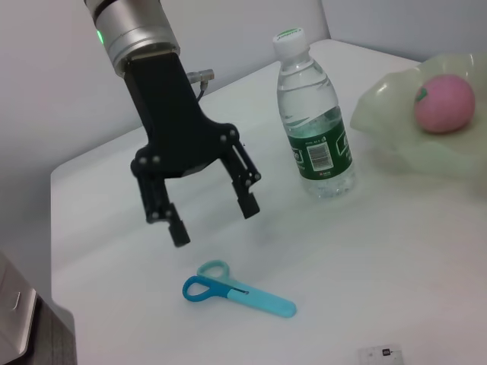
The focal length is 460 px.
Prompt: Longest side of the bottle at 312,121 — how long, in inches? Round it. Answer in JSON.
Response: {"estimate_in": 7}

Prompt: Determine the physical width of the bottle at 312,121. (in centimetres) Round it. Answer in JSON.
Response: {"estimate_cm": 6}

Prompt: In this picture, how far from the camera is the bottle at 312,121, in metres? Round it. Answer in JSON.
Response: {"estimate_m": 0.45}

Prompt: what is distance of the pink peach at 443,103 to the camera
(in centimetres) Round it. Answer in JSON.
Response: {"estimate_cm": 50}

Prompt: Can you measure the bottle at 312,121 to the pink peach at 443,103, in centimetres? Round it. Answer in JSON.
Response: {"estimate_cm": 16}

